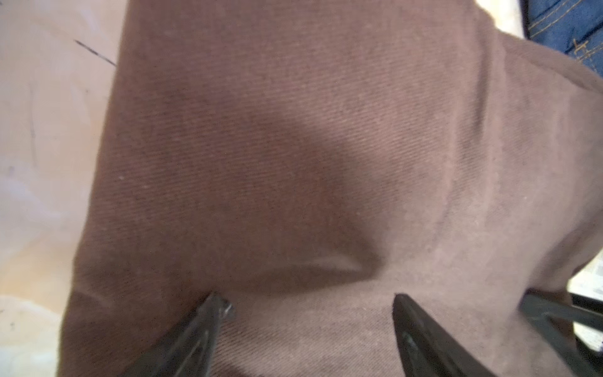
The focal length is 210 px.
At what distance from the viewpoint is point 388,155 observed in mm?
87

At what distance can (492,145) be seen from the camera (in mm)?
100

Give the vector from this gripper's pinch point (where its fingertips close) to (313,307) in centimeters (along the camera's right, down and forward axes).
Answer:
(0.4, 0.5, 0.8)

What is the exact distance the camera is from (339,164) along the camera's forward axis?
3.40 inches

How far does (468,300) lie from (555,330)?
8.6 cm

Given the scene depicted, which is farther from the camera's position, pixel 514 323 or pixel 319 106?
pixel 514 323

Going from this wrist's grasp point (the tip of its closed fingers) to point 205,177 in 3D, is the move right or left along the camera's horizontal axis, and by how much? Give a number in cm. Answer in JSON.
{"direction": "left", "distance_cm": 3.7}

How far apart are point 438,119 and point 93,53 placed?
0.134 m

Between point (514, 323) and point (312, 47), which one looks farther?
point (514, 323)

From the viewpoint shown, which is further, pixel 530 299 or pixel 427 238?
pixel 530 299

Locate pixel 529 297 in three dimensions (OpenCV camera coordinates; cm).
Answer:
(17.5, 8.1, 16.4)

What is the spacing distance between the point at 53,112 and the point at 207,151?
0.055m

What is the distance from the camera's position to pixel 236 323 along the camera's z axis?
93mm

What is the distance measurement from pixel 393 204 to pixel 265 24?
0.270 ft

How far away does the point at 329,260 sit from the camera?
102 millimetres

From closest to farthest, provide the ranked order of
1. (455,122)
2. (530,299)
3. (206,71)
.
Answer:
(206,71)
(455,122)
(530,299)

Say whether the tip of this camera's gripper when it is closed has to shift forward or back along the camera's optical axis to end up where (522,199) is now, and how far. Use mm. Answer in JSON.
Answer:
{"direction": "forward", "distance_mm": 22}

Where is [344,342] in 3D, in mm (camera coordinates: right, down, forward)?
(21, 77, 112)

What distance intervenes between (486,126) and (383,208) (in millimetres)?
59

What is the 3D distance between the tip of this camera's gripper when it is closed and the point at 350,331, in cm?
3.7

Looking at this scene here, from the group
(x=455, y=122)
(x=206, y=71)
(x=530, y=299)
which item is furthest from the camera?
(x=530, y=299)

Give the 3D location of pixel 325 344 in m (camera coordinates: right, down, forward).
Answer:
(0.011, 0.076, 0.108)

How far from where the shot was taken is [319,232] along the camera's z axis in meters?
0.096

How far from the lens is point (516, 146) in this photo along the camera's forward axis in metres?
0.107

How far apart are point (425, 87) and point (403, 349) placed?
0.325ft

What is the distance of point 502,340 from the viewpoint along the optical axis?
164 mm

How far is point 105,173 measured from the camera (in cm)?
7.2
